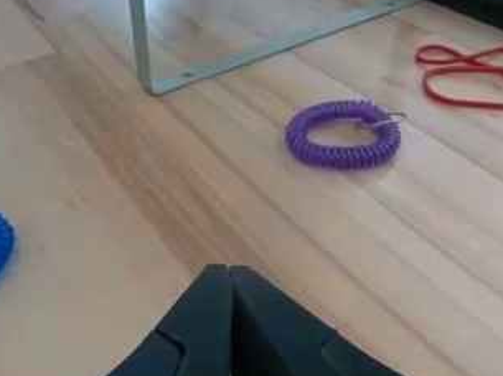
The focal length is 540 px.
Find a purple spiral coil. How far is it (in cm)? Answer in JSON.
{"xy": [338, 157], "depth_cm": 24.5}
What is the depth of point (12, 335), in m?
0.19
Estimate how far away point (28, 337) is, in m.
0.19
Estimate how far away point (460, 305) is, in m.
0.19
